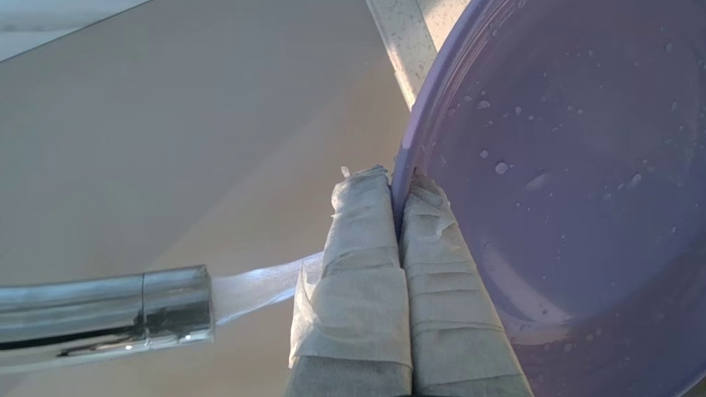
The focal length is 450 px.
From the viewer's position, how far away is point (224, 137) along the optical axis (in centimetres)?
48.2

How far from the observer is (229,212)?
0.48 metres

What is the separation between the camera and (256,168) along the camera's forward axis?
48.4 centimetres

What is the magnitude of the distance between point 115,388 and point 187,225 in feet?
0.63

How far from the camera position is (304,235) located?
0.49 meters

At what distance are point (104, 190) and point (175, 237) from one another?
0.09 meters

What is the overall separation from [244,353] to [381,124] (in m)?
0.29

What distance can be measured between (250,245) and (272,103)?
0.512ft

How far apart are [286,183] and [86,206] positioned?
0.21 metres

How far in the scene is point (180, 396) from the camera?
0.48 metres

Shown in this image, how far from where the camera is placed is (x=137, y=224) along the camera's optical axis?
47.0cm

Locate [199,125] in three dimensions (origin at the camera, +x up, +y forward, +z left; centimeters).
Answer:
(7.8, 47.9, 16.4)

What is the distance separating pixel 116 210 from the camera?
0.47 m

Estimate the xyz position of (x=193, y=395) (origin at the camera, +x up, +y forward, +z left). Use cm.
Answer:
(-21.6, 48.3, 17.5)

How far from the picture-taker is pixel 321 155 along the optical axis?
492 mm

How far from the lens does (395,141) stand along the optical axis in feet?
1.64

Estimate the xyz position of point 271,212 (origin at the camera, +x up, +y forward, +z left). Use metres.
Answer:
(-0.015, 0.486, 0.088)

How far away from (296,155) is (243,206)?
3.14 inches
